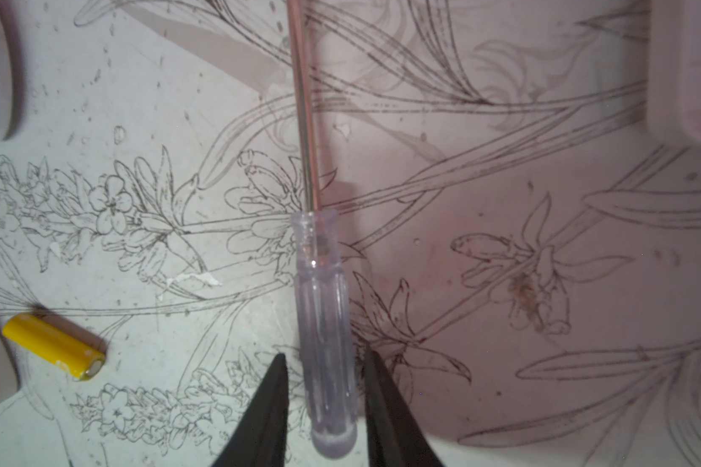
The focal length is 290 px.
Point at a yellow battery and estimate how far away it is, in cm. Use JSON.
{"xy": [40, 337], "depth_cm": 12.0}
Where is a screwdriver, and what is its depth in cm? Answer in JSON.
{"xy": [321, 290], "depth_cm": 9.2}
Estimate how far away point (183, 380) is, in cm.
11.6
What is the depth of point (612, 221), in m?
0.080
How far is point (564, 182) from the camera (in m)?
0.081
